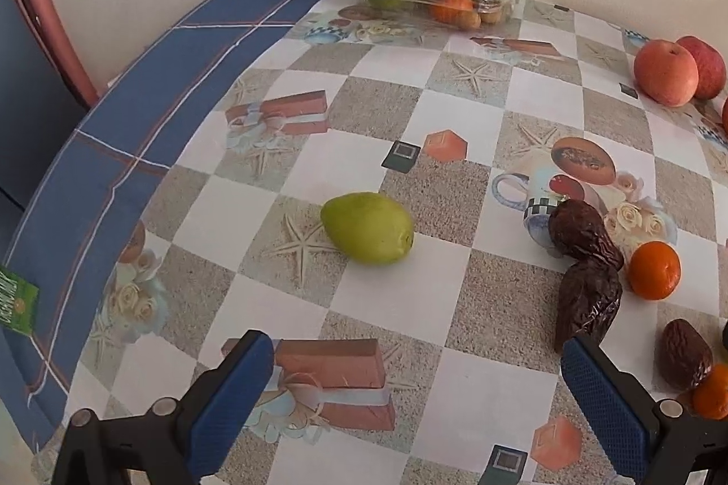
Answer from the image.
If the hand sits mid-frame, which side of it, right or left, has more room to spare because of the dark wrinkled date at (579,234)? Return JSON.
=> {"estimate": "left"}
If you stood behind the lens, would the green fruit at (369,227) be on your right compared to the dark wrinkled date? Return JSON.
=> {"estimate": "no"}
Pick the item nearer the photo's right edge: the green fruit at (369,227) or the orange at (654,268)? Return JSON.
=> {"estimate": "the orange"}
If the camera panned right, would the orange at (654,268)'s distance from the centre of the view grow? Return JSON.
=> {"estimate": "no"}
